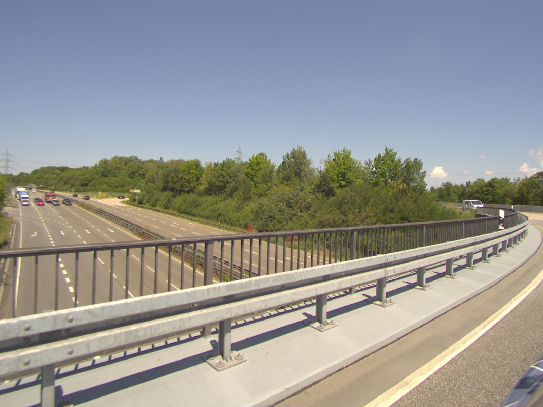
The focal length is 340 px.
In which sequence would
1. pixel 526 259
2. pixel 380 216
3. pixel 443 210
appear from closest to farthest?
pixel 526 259 < pixel 443 210 < pixel 380 216

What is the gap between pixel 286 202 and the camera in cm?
6759

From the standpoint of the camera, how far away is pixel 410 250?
20.8ft

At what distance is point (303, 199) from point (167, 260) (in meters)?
30.1

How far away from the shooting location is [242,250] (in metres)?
46.0

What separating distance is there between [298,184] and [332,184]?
38.9 feet

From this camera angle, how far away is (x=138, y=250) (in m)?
42.2

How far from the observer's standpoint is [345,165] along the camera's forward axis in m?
64.0

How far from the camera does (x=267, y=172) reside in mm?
77159

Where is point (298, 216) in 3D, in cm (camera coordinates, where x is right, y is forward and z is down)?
(487, 5981, 219)

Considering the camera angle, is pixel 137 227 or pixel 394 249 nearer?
pixel 394 249

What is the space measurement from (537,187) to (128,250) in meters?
82.5

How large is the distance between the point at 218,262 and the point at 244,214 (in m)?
38.9

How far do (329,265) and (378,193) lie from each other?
17.5 metres

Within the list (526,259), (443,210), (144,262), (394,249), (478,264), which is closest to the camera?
(394,249)

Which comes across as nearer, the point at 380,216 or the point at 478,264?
the point at 478,264

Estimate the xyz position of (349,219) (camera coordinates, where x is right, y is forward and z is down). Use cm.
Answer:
(1220, 5253, 236)

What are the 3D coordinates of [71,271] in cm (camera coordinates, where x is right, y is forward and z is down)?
(-1858, 3136, 611)

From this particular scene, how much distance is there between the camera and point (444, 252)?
19.7 ft

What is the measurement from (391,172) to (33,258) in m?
53.9

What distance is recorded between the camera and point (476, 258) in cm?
850

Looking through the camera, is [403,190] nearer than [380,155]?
Yes

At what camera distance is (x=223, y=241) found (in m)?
51.7
